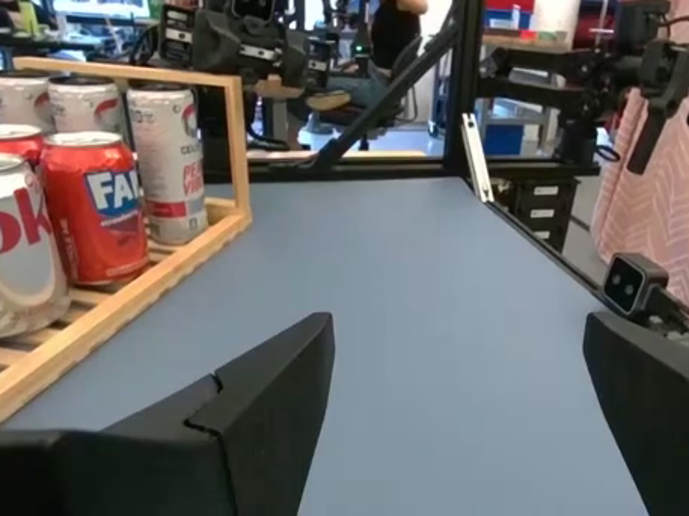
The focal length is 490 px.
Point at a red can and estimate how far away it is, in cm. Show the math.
Location: (89, 177)
Opposite edges: (80, 134), (111, 281)
Span in the image = √((111 - 80)² + (281 - 134)²) = 150 px
Physical span ≈ 12.1 cm
Depth = focal length · physical span / span in the image = 490 · 12.1 / 150 = 39.5 cm
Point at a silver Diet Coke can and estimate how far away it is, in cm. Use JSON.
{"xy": [15, 88], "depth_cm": 43.6}
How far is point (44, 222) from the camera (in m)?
0.34
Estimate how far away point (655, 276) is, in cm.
41.1
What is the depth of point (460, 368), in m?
0.36
